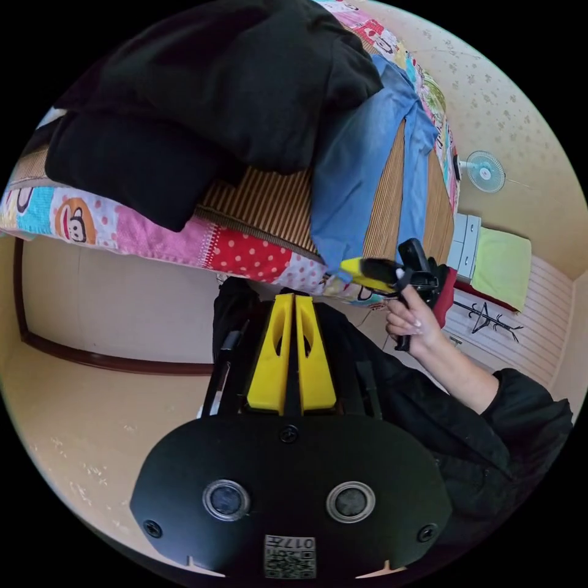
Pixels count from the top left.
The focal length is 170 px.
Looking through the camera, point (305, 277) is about 33cm away.
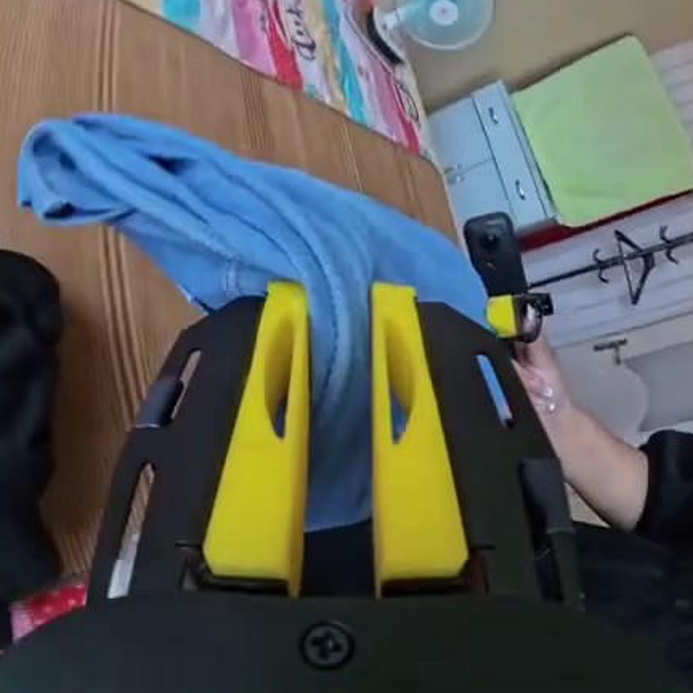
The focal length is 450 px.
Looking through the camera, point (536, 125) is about 215cm away.
